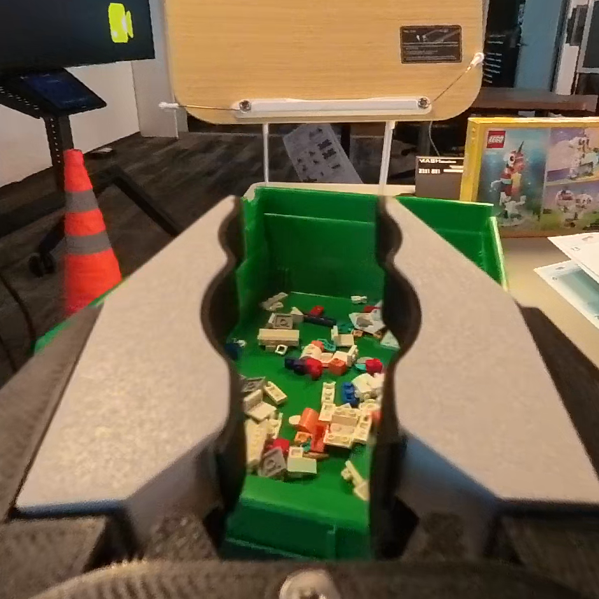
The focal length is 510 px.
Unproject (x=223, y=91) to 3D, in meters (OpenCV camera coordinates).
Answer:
(-0.079, -0.220, 0.524)

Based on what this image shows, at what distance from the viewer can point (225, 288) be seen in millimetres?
101

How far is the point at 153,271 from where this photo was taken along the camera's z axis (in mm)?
104

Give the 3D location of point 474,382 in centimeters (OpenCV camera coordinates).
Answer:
(2.7, 1.2, 8.0)

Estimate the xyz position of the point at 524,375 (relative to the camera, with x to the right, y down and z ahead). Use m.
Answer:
(0.035, 0.011, 0.081)

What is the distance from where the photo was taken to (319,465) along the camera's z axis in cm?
31.0

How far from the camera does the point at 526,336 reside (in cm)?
8.7

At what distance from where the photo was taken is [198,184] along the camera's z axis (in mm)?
3666

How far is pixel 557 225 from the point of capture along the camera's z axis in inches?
24.54

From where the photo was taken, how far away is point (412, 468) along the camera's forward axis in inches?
2.90

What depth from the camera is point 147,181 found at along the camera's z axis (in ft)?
12.424

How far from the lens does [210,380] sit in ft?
0.265
